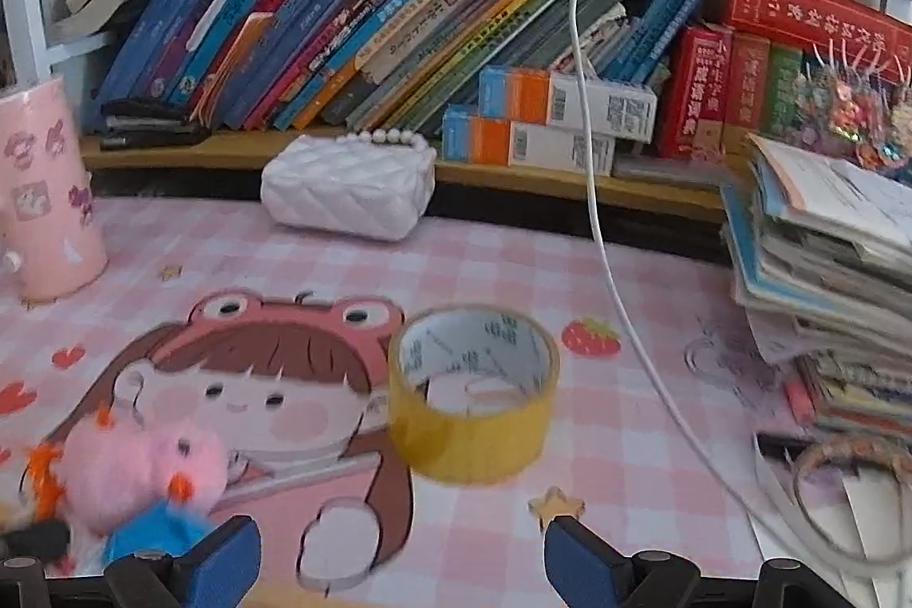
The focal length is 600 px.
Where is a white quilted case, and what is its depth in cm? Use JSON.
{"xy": [356, 187], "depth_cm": 40.5}
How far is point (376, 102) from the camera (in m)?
0.52
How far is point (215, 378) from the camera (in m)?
0.32
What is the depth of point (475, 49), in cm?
45.4
